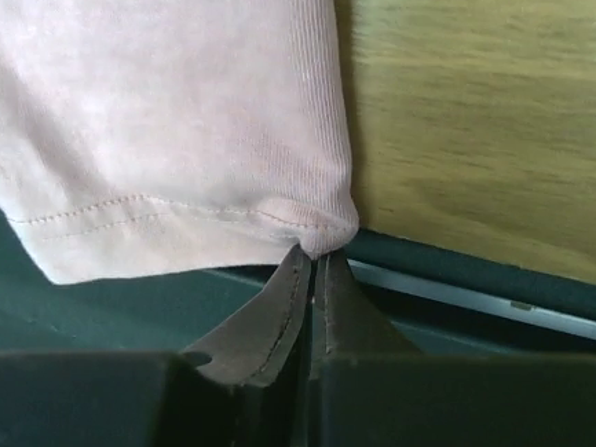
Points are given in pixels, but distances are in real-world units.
Euclidean the point at (391, 282)–the point at (253, 165):
5.2 cm
real distance the point at (320, 179) to the point at (90, 69):
5.8 cm
true distance the point at (258, 37) to the point at (59, 139):
6.4 cm
the point at (320, 179) distance from lens:
12.1 cm
camera depth of the point at (391, 282):
14.9 cm
depth to the point at (258, 37):
10.4 cm
the point at (59, 139) depth:
13.9 cm
range to the point at (90, 69):
12.4 cm
